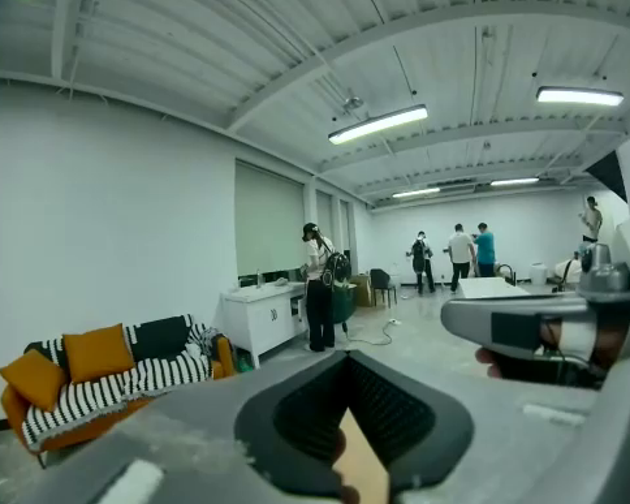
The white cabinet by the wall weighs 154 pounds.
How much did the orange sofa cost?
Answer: The photo doesn't show what the sofa cost, so I can't tell.
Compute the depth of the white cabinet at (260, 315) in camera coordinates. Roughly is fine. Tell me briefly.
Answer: The white cabinet at (260, 315) lies at roughly 2.0m from the camera.
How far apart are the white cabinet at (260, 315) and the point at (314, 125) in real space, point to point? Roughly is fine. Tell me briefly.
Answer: From the white cabinet at (260, 315) to the point at (314, 125) it is 2.4m.
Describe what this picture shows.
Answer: A wide-angle view past a dark-tipped gripper shows a large white room with an orange sofa, a white cabinet by the wall and several people standing around.
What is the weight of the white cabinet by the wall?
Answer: 154 pounds
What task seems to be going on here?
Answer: Someone seems to be holding up a gripper device in a large room while other people stand working in the background.
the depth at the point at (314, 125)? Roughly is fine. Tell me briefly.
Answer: In camera coordinates, the point at (314, 125) has a depth of 2.4m.
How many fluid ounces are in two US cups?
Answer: Two US cups hold 16 US fluid ounces.
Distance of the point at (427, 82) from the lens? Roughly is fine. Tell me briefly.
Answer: Looking through the camera, the point at (427, 82) is about 1.5m away.
